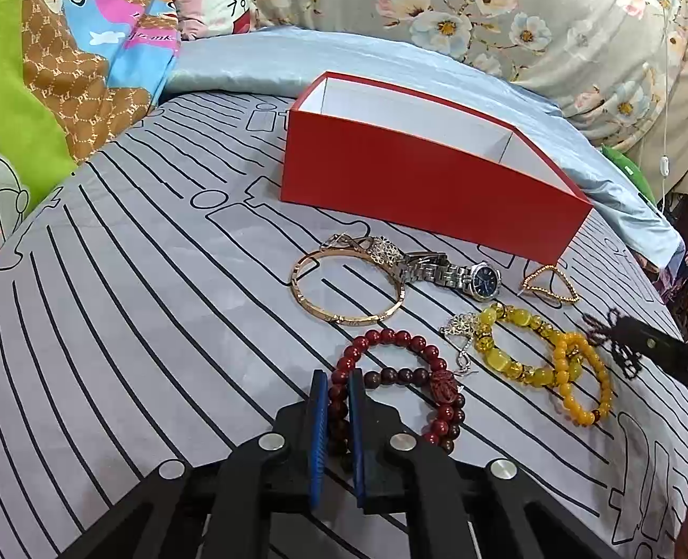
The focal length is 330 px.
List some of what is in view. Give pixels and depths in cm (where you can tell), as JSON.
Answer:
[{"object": "watch", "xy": [464, 273], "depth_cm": 18.9}, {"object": "pale blue quilt", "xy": [241, 66], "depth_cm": 39.1}, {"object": "red beads", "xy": [392, 373], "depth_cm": 14.0}, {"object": "gold chain", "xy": [549, 280]}, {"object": "yellow beads", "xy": [522, 342], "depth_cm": 17.4}, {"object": "gold bangle", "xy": [347, 289]}]

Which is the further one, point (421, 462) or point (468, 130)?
point (468, 130)

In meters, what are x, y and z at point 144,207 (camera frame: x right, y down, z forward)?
(-0.134, -0.050, 0.187)

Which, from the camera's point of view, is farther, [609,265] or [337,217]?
[609,265]

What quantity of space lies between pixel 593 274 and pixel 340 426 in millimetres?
284

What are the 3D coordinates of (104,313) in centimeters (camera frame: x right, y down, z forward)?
(-11.9, 1.6, 13.0)

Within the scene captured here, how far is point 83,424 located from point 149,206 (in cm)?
14.8

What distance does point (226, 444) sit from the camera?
10.7cm

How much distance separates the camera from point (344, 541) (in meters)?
0.088

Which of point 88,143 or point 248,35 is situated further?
point 248,35

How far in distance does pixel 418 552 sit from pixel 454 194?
19.9 cm

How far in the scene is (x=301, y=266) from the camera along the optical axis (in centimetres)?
17.9

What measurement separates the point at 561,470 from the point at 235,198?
0.258 metres

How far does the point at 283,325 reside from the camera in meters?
0.151

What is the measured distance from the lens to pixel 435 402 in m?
0.133

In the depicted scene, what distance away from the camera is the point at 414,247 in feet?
0.692

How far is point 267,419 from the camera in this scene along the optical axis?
118 mm

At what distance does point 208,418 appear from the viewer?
0.367 ft
